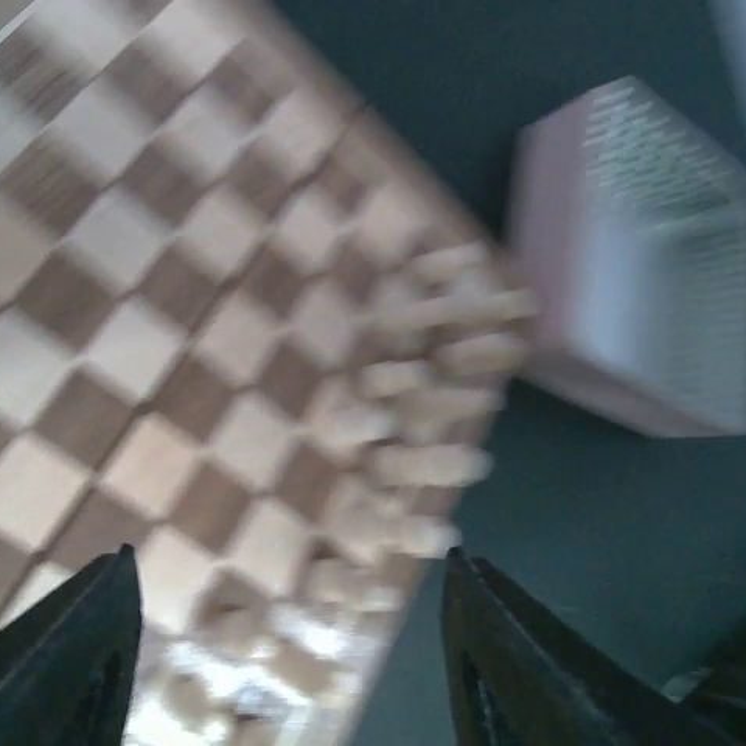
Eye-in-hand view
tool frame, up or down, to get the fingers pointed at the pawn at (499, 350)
down
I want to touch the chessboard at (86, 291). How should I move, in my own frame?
77 mm left / 4 mm up / 139 mm forward
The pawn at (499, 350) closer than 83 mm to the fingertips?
no
